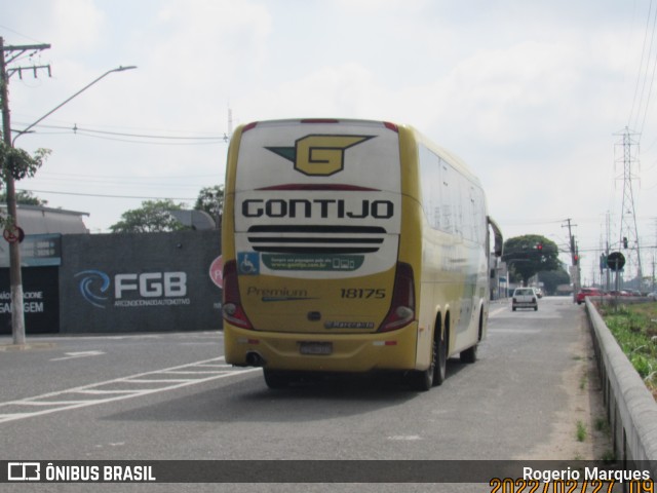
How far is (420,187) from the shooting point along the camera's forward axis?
43.1 feet

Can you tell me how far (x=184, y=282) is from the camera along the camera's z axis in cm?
4059

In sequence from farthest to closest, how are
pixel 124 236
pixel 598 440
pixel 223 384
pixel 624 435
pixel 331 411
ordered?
pixel 124 236 → pixel 223 384 → pixel 331 411 → pixel 598 440 → pixel 624 435

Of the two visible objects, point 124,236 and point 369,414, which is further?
point 124,236

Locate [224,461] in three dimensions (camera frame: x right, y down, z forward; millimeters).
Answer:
(-901, 1859, 8461)

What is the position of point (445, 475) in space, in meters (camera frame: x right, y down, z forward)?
(0.95, 1.87, 8.00)

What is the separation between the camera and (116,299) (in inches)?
1631

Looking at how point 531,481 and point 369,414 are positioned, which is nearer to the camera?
point 531,481

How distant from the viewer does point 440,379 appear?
15.0 m

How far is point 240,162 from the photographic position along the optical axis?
43.3ft

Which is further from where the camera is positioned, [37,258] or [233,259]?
[37,258]

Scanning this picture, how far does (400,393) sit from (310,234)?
2764mm

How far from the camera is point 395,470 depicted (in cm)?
812

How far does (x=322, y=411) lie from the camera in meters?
11.9

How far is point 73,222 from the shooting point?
2314 inches

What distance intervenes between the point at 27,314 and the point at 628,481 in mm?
39361

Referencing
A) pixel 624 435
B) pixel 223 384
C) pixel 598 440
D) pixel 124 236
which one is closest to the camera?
pixel 624 435

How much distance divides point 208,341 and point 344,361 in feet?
52.1

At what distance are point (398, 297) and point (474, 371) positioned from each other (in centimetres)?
552

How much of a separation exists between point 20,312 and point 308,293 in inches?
714

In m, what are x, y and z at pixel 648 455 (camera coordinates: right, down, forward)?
(1.82, 1.19, 5.57)

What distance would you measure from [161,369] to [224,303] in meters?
5.22

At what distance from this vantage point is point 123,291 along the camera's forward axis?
41406 mm
